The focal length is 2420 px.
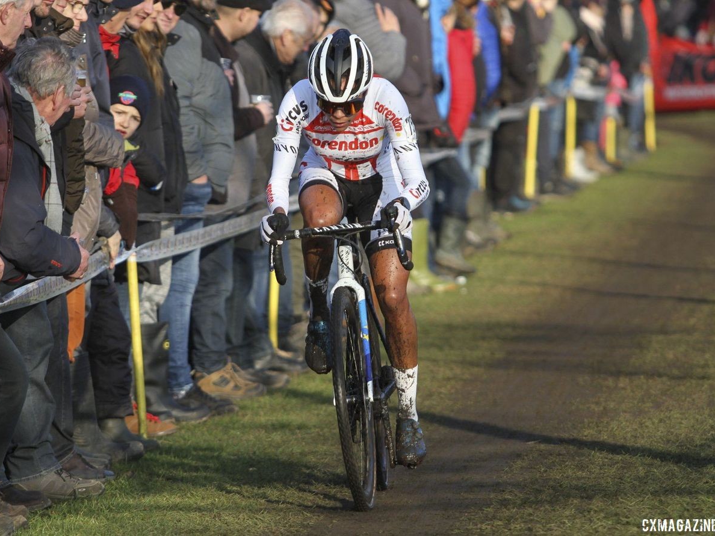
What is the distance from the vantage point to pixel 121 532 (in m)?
11.9

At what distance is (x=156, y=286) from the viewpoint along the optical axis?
16522mm

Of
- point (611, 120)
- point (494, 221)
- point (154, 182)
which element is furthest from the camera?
point (611, 120)

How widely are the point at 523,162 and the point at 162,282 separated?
801 inches

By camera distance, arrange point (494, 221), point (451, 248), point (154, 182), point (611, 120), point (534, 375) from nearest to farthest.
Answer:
point (154, 182)
point (534, 375)
point (451, 248)
point (494, 221)
point (611, 120)

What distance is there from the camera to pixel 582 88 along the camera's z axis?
41889mm

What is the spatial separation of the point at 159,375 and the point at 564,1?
24.4 m

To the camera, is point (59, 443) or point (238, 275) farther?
point (238, 275)

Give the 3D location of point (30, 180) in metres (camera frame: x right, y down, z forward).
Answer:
(-1.62, -0.43, 11.98)

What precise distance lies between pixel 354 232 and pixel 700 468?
7.76 feet

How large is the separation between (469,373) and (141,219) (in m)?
3.90

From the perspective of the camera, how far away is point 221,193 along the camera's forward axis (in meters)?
18.1

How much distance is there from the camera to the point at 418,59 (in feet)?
78.1

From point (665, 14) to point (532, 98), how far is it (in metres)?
22.7

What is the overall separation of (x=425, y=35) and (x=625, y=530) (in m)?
13.5

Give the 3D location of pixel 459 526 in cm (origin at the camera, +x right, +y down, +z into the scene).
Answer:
(50, 126, 1179)

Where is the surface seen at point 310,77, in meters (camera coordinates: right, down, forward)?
(-0.24, -0.98, 12.50)

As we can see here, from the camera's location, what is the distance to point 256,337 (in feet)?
62.7

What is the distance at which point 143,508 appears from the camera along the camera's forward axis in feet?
41.8

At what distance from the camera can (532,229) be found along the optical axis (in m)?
32.7

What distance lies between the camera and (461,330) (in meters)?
21.9

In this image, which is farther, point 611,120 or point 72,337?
point 611,120

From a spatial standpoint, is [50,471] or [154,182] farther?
[154,182]
